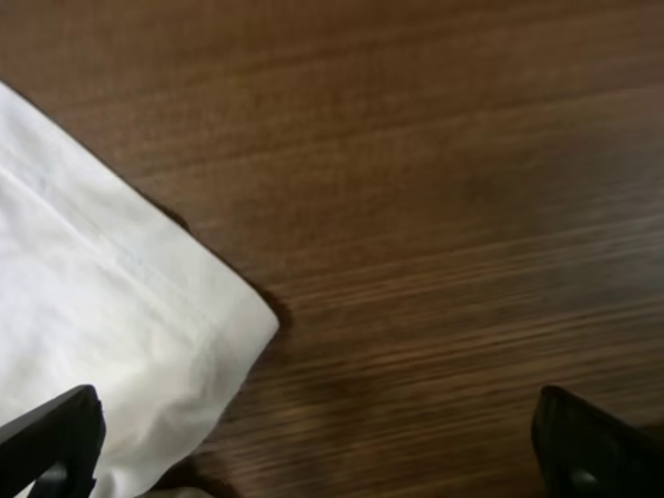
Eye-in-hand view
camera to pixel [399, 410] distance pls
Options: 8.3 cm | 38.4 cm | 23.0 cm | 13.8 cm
13.8 cm
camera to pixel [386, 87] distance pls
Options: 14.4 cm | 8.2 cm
14.4 cm
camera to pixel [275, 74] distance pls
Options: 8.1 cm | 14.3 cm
14.3 cm
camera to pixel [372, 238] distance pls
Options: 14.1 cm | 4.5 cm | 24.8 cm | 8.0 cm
14.1 cm
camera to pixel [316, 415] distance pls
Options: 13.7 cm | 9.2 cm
13.7 cm
